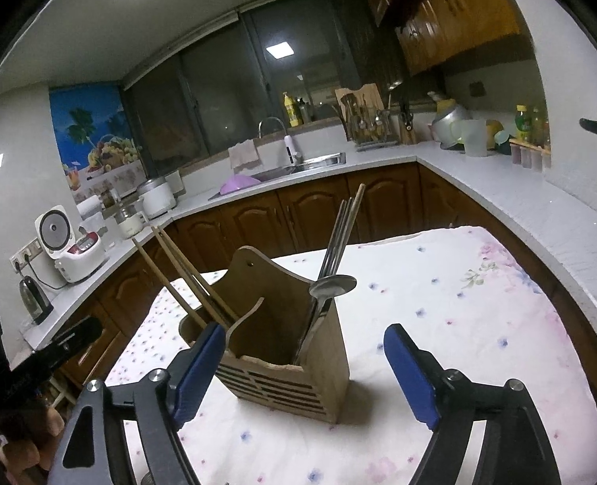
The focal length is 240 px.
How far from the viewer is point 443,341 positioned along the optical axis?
9.85 inches

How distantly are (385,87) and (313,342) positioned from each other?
71.72 inches

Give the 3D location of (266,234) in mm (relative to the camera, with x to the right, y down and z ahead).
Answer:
(-175, -45, 1340)

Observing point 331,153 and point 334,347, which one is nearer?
point 334,347

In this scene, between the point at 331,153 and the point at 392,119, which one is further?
the point at 331,153

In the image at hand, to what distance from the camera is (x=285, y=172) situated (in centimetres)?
146.5

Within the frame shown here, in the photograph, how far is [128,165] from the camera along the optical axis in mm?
1753

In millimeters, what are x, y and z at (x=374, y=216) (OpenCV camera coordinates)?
(382, -132, 1186)

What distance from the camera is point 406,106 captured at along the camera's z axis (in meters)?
1.159

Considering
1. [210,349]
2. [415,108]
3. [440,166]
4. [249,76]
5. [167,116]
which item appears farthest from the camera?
[167,116]

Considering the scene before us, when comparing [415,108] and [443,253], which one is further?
[415,108]

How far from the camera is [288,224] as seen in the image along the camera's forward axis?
1289 mm

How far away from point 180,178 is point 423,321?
2.028 metres

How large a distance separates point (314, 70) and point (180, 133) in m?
1.247

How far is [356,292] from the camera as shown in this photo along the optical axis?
38.9 centimetres

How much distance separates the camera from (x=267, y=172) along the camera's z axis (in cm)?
165.2

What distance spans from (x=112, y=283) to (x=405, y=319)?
3.913ft

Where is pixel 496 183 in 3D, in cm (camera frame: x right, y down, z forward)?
(53.9, -17.3, 49.5)

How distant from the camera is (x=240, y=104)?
1.674 meters

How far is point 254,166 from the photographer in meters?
1.713

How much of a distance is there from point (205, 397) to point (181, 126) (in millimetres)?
2171

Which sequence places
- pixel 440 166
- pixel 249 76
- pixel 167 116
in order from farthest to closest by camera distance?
1. pixel 167 116
2. pixel 249 76
3. pixel 440 166

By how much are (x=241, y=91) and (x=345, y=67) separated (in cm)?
80.8
